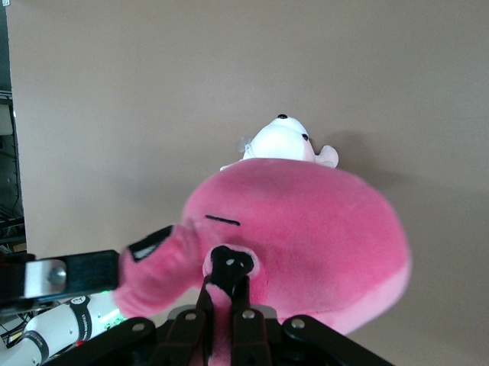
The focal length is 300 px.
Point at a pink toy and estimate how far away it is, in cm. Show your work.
Location: (323, 238)
Opposite edges: (154, 234), (409, 253)
Size in the image = √((409 − 154)² + (253 − 234)²) = 256 px
Real size ≈ 16.6 cm
Depth = focal length × real size / size in the image = 300 × 16.6 / 256 = 19.5 cm
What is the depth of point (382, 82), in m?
0.46
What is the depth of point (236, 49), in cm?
59.5
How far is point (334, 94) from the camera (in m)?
0.50
